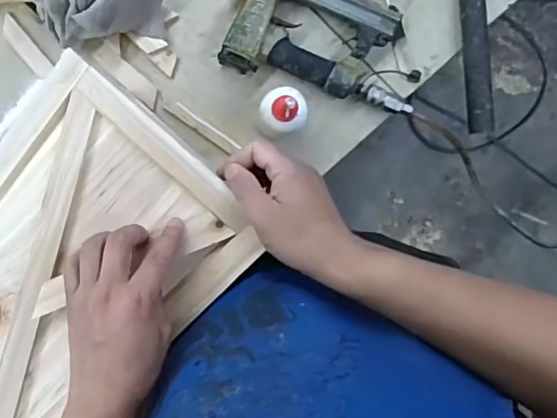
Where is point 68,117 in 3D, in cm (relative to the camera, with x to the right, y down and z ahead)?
(-19.6, -8.5, 43.6)

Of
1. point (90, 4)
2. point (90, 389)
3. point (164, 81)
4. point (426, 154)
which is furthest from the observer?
point (426, 154)

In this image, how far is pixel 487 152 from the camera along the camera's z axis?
4.488 ft

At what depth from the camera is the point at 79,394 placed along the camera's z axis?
381 millimetres

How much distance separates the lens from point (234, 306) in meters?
0.45

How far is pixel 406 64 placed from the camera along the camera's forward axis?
679 millimetres

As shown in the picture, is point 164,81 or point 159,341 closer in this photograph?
point 159,341

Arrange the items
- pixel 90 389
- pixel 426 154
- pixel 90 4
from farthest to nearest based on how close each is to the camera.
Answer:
pixel 426 154
pixel 90 4
pixel 90 389

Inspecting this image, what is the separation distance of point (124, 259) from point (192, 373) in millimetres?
102

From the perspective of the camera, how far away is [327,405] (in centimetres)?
32.0

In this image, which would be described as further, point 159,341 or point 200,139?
point 200,139

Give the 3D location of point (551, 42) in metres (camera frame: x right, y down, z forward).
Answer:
(0.633, -0.407, 1.358)

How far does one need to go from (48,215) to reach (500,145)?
1.19 meters

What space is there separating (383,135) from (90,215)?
997mm

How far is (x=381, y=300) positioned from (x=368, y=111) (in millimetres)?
325

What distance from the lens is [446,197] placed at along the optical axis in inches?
54.62

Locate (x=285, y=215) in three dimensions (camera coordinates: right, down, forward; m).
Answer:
(0.002, 0.004, 0.420)

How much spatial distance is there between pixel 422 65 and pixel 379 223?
0.73m

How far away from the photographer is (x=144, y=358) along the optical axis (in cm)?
38.4

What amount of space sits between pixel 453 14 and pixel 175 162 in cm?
42.9

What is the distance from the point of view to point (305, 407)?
321mm

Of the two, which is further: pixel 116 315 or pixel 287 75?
pixel 287 75

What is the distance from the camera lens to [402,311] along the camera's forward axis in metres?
0.42
